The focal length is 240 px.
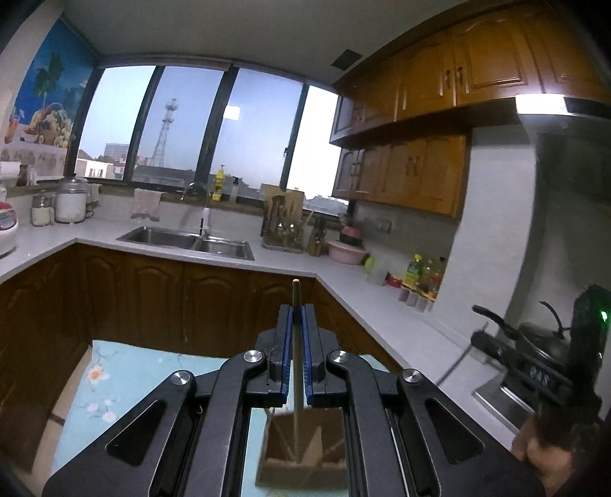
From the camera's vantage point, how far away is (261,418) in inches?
14.99

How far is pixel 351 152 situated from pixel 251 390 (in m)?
1.81

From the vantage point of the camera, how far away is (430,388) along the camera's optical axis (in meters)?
0.06

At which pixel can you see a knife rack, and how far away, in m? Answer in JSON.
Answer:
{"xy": [282, 226], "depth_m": 1.564}

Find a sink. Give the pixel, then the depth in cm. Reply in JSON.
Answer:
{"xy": [187, 238], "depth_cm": 143.3}

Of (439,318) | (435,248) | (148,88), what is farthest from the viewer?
(148,88)

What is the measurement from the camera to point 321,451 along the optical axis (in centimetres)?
22.0

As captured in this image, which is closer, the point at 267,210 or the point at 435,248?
the point at 435,248

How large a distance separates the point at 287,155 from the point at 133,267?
1.42m

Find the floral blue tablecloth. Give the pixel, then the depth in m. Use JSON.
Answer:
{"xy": [114, 382], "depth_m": 0.328}

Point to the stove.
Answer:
[507,401]

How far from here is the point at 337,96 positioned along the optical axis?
177.8 centimetres

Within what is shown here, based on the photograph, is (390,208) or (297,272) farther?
(390,208)

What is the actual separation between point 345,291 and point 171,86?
204.6cm

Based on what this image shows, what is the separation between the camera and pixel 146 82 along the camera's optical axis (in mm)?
1315

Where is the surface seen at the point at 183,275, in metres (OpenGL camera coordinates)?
(-0.575, -0.127, -1.123)

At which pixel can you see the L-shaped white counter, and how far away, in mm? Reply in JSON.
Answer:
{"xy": [382, 306], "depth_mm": 992}

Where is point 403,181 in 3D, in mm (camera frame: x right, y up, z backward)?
(561, 359, -1086)

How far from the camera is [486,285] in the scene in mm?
636

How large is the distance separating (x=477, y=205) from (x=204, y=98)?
1.97 metres

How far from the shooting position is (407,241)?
1.39 metres

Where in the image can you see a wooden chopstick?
(296, 355)

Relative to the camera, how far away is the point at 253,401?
64 mm
